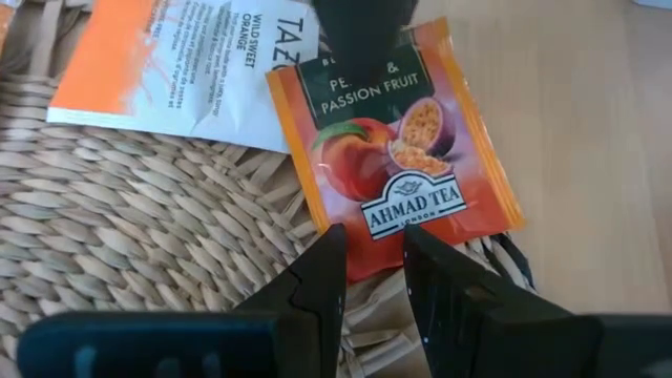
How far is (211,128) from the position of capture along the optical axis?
111 mm

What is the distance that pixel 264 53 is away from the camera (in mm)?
124

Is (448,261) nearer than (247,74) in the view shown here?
Yes

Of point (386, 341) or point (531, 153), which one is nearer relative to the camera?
point (386, 341)

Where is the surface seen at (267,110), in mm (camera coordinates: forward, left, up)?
(117, 23, 26)

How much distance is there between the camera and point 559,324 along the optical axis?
1.71 inches

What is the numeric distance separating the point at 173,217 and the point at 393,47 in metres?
0.079

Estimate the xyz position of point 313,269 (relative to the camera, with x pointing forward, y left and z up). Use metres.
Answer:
(0.074, 0.005, -0.018)

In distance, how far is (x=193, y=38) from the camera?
0.396ft

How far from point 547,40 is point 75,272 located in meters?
0.207

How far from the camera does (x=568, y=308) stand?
0.116m

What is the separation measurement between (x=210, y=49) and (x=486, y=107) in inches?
4.31

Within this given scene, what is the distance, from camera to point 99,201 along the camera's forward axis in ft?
0.331

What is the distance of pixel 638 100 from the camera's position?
15.5cm

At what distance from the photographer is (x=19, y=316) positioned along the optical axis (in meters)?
0.088

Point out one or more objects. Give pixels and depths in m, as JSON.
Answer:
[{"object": "orange tea sachet", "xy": [394, 147], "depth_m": 0.113}]

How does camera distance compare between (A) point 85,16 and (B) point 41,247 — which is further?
(A) point 85,16

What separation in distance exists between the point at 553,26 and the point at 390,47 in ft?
0.423
